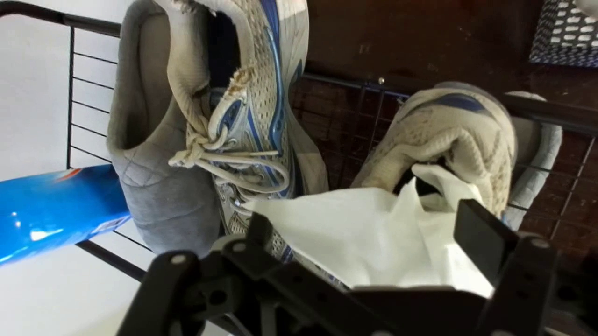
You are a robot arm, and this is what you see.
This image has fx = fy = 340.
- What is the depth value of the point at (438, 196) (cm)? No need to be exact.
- Roughly 19 cm.
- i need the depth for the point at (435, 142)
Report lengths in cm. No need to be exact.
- Roughly 17 cm.
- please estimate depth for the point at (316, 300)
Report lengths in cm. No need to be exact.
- Roughly 8 cm.
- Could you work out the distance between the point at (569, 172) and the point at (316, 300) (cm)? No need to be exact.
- Roughly 56 cm.
